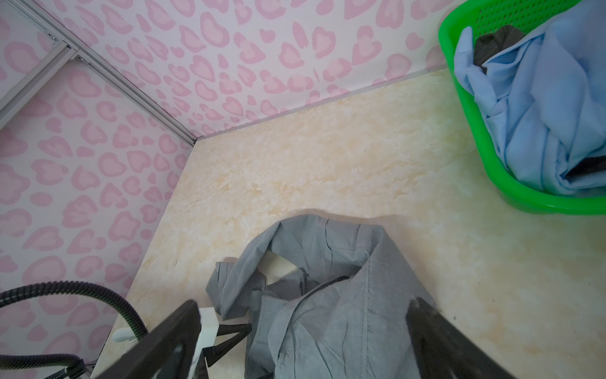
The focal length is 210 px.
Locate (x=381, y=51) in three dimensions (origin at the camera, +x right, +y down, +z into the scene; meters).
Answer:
(0.181, -0.296, 0.479)

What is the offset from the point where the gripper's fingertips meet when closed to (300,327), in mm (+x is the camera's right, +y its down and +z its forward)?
(0, 105, 165)

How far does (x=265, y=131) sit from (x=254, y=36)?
0.228 metres

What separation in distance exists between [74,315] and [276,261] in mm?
613

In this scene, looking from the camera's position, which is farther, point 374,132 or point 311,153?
point 311,153

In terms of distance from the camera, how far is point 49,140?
555 mm

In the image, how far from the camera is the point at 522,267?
0.865 feet

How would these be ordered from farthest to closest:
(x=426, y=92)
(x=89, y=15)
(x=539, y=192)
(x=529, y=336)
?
(x=89, y=15), (x=426, y=92), (x=529, y=336), (x=539, y=192)

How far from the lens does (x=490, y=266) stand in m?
0.278

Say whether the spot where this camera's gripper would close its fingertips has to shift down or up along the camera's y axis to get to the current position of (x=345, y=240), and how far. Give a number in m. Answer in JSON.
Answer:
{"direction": "down", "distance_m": 0.025}

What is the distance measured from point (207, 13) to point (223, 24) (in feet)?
0.124

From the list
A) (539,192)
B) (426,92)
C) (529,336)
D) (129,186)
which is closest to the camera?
(539,192)

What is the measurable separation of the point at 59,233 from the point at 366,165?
2.627 ft

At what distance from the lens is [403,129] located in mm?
430

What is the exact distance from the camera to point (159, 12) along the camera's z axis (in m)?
0.499

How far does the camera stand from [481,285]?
27.3 cm

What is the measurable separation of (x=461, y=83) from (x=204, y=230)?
0.610 meters

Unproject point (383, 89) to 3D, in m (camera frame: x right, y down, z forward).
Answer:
(0.196, -0.224, 0.502)

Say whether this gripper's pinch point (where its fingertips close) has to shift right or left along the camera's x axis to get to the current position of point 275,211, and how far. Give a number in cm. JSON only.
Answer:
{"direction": "left", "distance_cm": 5.8}

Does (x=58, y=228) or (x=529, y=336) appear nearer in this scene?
(x=529, y=336)

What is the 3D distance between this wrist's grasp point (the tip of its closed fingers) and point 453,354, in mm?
56

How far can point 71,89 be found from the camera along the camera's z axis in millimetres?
595

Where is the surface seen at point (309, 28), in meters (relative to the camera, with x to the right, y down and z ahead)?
(0.019, -0.335, 0.468)

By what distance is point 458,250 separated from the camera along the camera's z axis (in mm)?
301

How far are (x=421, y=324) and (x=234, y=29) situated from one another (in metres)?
0.615

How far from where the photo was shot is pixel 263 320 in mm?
333

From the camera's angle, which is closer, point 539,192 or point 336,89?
point 539,192
